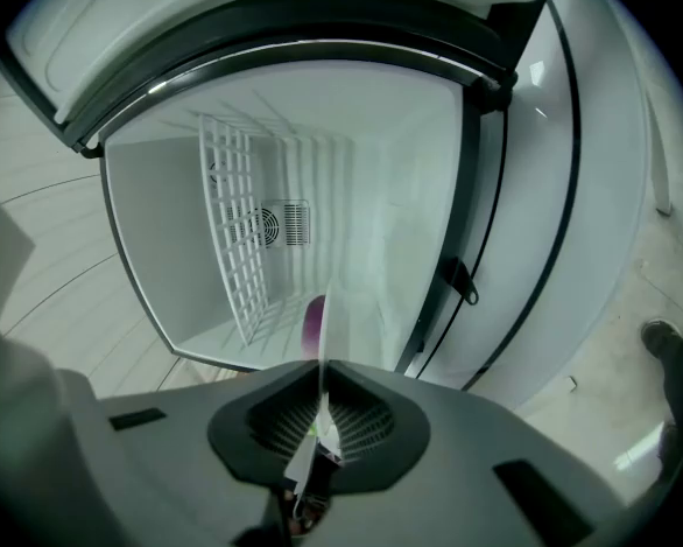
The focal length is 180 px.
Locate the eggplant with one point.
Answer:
[311,321]

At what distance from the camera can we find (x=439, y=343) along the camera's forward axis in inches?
8.87

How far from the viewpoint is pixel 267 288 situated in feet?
1.283

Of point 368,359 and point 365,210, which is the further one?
point 365,210

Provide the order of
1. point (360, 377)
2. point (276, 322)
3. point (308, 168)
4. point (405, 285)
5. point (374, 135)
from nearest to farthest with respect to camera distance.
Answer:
point (360, 377) → point (405, 285) → point (374, 135) → point (308, 168) → point (276, 322)

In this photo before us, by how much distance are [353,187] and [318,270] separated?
19.9 centimetres

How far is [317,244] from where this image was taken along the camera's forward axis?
0.385 metres

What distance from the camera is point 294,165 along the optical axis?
1.002 feet

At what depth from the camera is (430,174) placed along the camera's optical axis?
16.2cm

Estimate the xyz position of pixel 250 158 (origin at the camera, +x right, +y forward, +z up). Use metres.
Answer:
(-0.156, 0.253, 0.204)

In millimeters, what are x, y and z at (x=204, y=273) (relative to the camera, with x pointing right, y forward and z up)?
(-302, 326, 2)

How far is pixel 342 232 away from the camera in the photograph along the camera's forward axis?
37.4cm

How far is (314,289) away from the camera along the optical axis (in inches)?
17.21

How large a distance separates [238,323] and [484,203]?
377 mm

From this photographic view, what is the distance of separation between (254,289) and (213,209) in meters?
0.179

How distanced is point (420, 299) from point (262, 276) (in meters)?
0.308

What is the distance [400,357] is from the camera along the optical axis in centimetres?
24.3

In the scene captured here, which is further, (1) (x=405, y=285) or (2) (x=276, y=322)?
(2) (x=276, y=322)
